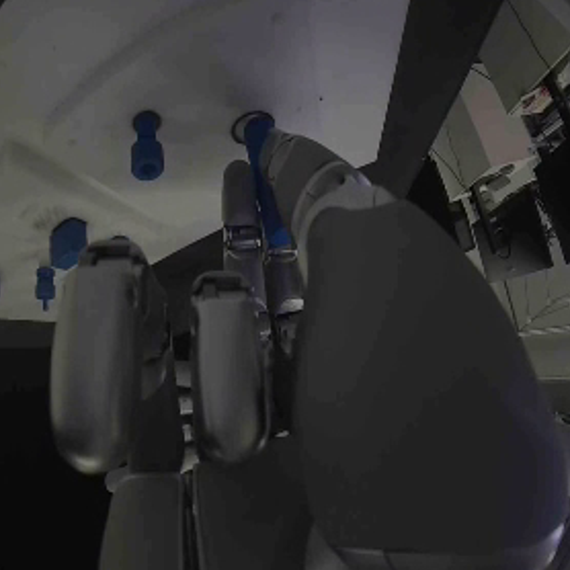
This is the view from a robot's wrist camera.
Input: which of the surface at (536, 103) and the short blue knob at (150, 146) does the camera see from farther away
Output: the surface at (536, 103)
Input: Tell me the distance from the viewpoint to the surface at (124, 99). A rough figure will do. Don't use digits.
Output: nine centimetres
Input: Is the surface at (195, 130) nearer to the camera than the surface at (234, 150), or the other way round?
Output: the surface at (195, 130)
Input: Say how far the short blue knob at (150, 146) is from the surface at (382, 27). A rough figure will do. Don't use digits.
Output: eleven centimetres
Input: When you look at this photo, can you tell me which of the two, the surface at (382, 27) or the surface at (208, 146), is positioned farther away from the camera that took it?
Output: the surface at (208, 146)
Input: how far the surface at (195, 130) from the surface at (234, 150)
A rough figure will do. Don't use digits.
Output: three centimetres
Input: Estimate the distance from the camera to the surface at (472, 87). A rough figure will do. Don't use digits.
Output: one hundred two centimetres
